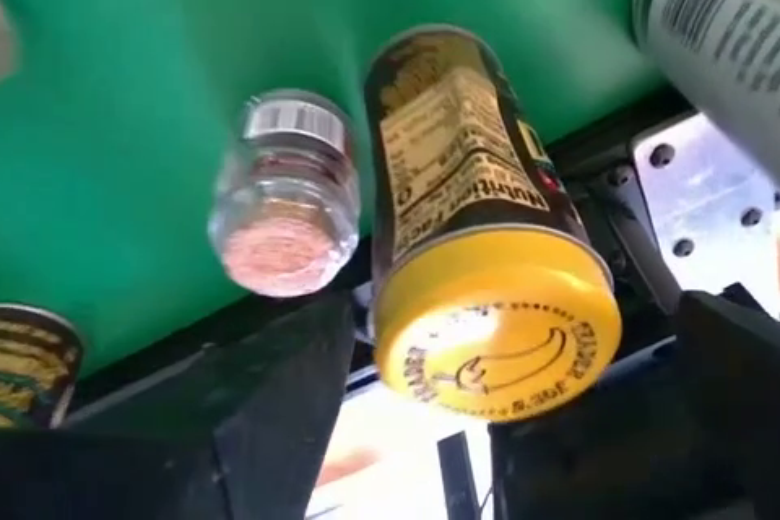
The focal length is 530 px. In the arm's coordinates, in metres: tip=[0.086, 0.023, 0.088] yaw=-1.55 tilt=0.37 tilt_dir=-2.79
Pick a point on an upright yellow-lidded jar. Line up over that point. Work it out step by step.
Upright yellow-lidded jar: pixel (493, 309)
Where the gripper would land: (516, 317)
Error right in the picture ≈ -0.007 m
Error up in the picture ≈ 0.016 m
Picture right, in the arm's axes = (cos(yaw), sin(yaw)) = (cos(-1.55), sin(-1.55)) = (0.021, -1.000)
Picture up, in the arm's axes = (-sin(yaw), cos(yaw)) = (1.000, 0.021)
Move = error right × picture right + error up × picture up = -0.007 × (0.021, -1.000) + 0.016 × (1.000, 0.021) = (0.016, 0.007) m
Target = tip + move = (0.086, 0.023) + (0.016, 0.007) = (0.102, 0.030) m
Length of the move = √(0.016² + 0.007²) = 0.017 m
Lined up to begin with (within 0.02 m)? 0.017 < 0.02, so yes
